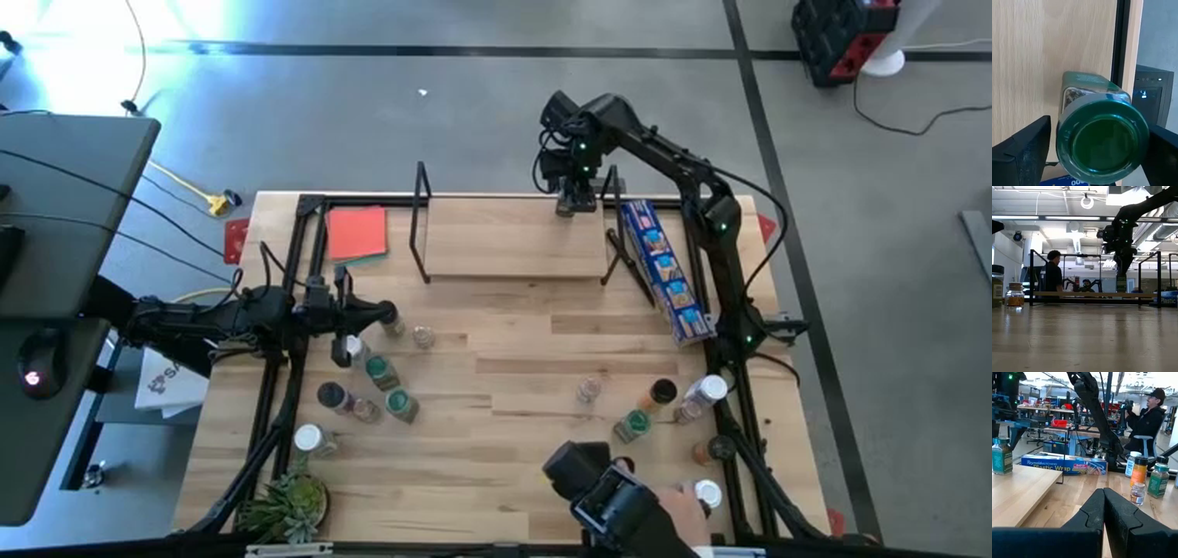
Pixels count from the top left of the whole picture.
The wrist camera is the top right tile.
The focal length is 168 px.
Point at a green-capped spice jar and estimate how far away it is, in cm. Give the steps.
Pixel: (1103, 135)
Edges: (1058, 125), (1148, 134)
Apparent size = sqrt((1148 - 1058)^2 + (134 - 125)^2) = 90 px
Actual size: about 4.2 cm
Depth = focal length * actual size / apparent size = 168 * 4.2 / 90 = 7.8 cm
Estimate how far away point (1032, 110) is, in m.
0.18
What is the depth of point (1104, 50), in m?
0.17
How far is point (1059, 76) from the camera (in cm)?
17.2
